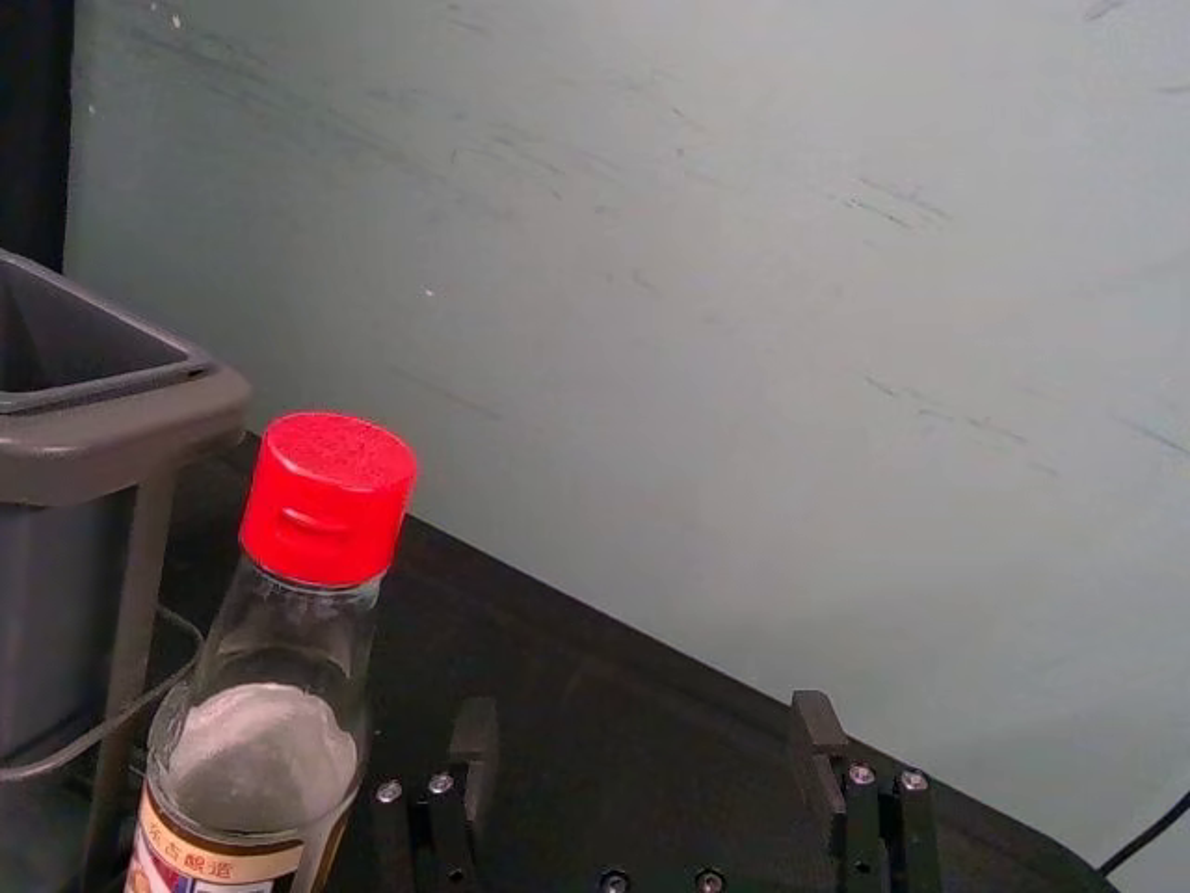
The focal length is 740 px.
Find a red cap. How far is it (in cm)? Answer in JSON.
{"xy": [331, 482], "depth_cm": 12.7}
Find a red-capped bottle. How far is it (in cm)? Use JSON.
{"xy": [257, 743], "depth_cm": 15.0}
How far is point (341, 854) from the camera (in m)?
0.248
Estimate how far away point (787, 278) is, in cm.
62.6
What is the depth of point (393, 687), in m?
0.322
